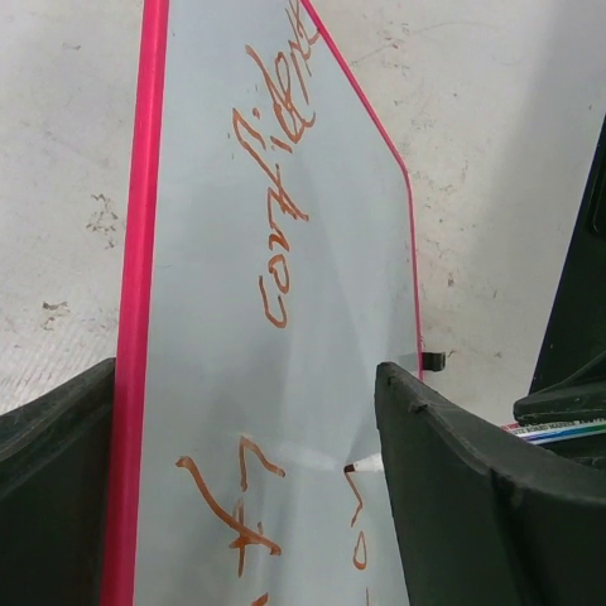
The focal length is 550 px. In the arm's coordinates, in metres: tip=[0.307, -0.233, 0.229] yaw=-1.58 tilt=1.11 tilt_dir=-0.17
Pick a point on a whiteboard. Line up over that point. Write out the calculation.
Whiteboard: pixel (272, 308)
Going straight down, the gripper lands at: (239, 376)
Gap right in the picture ≈ 0.016 m
Gap up in the picture ≈ 0.025 m
Picture right, in the arm's axes = (cos(yaw), sin(yaw)) = (cos(-1.58), sin(-1.58)) = (-0.009, -1.000)
Picture up, in the arm's axes = (-sin(yaw), cos(yaw)) = (1.000, -0.009)
Move = gap right × picture right + gap up × picture up = 0.016 × (-0.009, -1.000) + 0.025 × (1.000, -0.009) = (0.025, -0.016) m
New position = tip + move = (0.307, -0.233) + (0.025, -0.016) = (0.332, -0.249) m
Distance to move = √(0.025² + (-0.016)²) = 0.030 m
Lined up before moving (within 0.02 m)? 0.030 ≥ 0.02, so no
